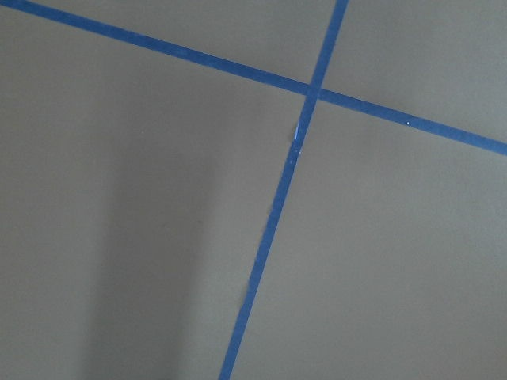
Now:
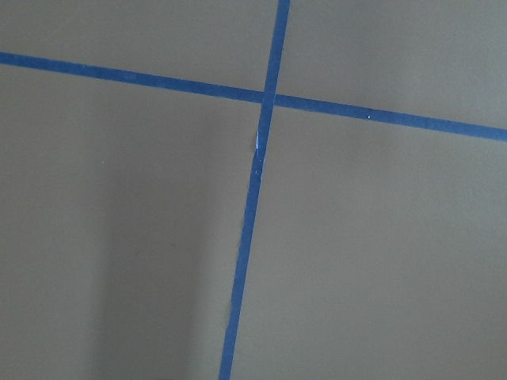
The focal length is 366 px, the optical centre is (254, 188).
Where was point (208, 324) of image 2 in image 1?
[224, 301]
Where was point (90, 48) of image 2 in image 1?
[144, 17]
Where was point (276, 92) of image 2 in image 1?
[322, 86]
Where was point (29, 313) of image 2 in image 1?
[52, 268]
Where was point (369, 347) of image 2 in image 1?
[374, 343]
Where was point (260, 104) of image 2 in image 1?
[304, 96]
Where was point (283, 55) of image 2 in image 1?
[334, 50]
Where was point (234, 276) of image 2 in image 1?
[256, 259]
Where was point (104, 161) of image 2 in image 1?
[144, 131]
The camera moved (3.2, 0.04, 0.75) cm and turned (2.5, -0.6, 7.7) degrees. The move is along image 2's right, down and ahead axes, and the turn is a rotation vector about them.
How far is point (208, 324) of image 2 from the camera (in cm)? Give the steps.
Match in image 1: (224, 301)
Lens distortion: small
Corrected for the turn = (224, 301) rotated by (-2.5, 0.6, -7.7) degrees = (244, 321)
Disparity in x = 244 - 208 = 36 px
Pixels from centre = 244 - 254 = -10 px
Depth = (focal length × move right - pixels from centre × move ahead) / disparity = (366 × 3.2 - (-10) × 0.75) / 36 = (1171.2 - (-7.5)) / 36 = 1178.7 / 36 = 32.7 cm
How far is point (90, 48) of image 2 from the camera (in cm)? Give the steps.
Match in image 1: (144, 17)
Lens distortion: small
Corrected for the turn = (144, 17) rotated by (-2.5, 0.6, -7.7) degrees = (130, 52)
Disparity in x = 130 - 90 = 40 px
Pixels from centre = 130 - 254 = -124 px
Depth = (focal length × move right - pixels from centre × move ahead) / disparity = (366 × 3.2 - (-124) × 0.75) / 40 = (1171.2 - (-93)) / 40 = 1264.2 / 40 = 31.6 cm
